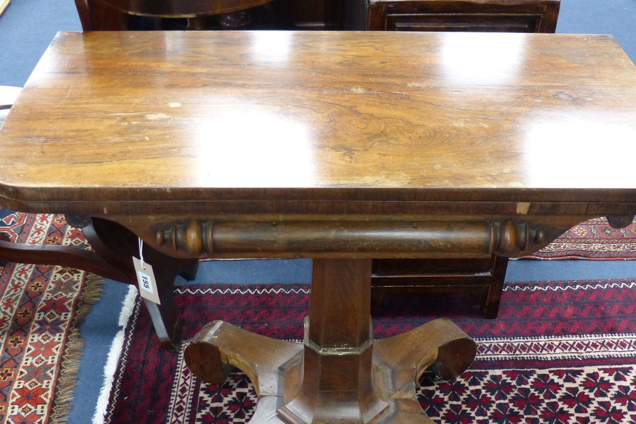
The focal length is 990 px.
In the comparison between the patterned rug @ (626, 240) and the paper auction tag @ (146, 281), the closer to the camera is the paper auction tag.
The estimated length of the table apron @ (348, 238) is 2.0 feet.
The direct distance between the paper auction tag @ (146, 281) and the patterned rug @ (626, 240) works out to 3.5 feet.
